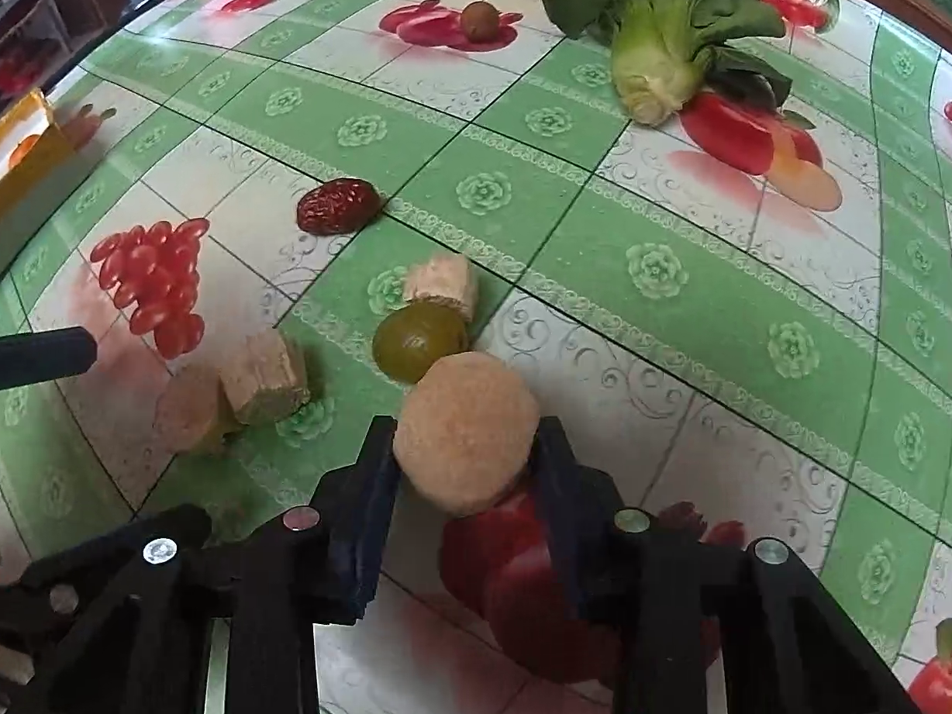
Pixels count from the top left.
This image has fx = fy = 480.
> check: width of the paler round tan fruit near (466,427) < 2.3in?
yes
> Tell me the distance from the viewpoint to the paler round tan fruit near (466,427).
The camera sees the paler round tan fruit near (466,427) at a depth of 0.103m.
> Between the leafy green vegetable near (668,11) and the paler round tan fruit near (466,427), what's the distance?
The direct distance between the leafy green vegetable near (668,11) and the paler round tan fruit near (466,427) works out to 0.193m.
